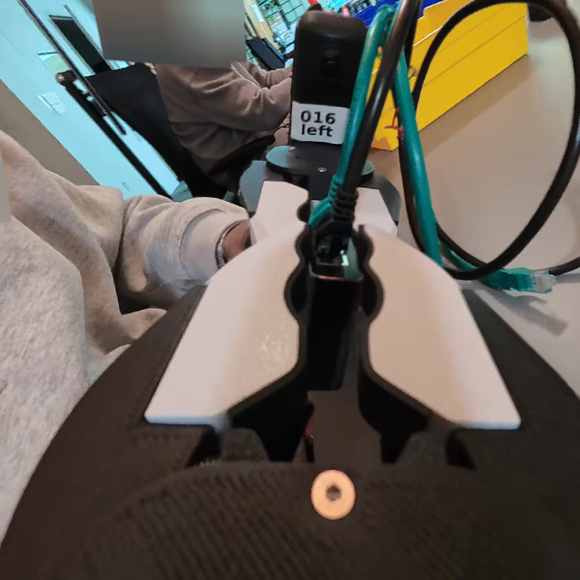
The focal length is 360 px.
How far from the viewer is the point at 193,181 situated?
1.27 meters

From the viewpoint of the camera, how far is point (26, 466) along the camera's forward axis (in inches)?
7.84

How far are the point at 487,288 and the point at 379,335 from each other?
181 mm

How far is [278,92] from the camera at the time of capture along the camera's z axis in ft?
3.33

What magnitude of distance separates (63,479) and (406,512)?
0.05 meters

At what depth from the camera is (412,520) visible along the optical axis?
0.166ft

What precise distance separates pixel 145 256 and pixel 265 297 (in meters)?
0.32

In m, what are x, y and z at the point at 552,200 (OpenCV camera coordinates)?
(0.114, -0.039, 0.139)

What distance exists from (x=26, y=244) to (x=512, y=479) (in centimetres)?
30.3

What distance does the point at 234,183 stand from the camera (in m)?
1.19

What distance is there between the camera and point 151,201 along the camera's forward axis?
43.0cm

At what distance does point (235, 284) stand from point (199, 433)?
0.04 metres

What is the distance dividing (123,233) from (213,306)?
348mm

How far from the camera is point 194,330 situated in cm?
8.7

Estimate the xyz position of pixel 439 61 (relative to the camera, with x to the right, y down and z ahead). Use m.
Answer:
(0.191, -0.292, 0.405)

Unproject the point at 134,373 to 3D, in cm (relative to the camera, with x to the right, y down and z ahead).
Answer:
(-3.0, 1.6, 7.9)

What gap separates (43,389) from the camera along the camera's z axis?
0.23 meters

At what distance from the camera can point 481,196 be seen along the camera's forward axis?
11.46 inches
